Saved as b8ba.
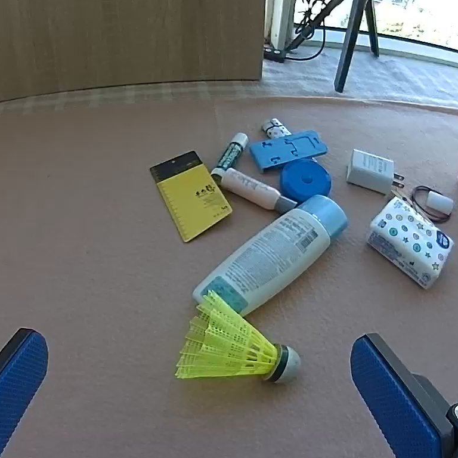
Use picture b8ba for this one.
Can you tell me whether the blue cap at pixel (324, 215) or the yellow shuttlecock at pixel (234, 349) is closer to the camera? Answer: The yellow shuttlecock
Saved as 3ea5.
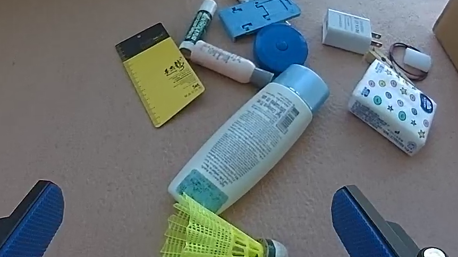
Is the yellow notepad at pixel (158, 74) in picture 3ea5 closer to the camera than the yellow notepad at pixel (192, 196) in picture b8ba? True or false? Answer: True
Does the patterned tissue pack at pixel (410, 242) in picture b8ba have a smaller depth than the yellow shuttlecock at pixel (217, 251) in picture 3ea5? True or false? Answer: False
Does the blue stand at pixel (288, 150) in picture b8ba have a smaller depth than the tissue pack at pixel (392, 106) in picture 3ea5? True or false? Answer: False
